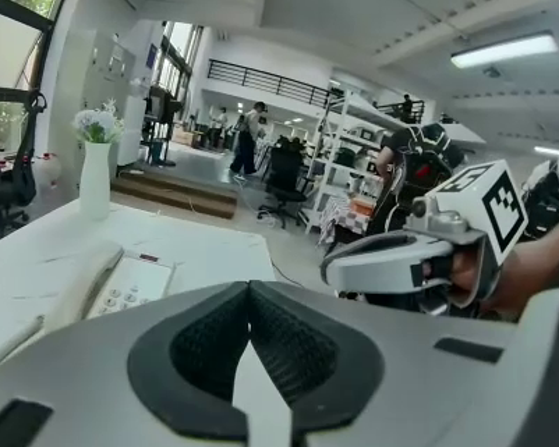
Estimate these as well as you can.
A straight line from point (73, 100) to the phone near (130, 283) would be 2.34 metres long.
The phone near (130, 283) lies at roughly 0.32 metres from the camera.
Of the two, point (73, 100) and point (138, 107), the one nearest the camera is point (73, 100).
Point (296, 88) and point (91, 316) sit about 4.96 metres from each other.
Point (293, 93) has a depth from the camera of 4.08 metres.
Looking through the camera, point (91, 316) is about 0.24 metres away.
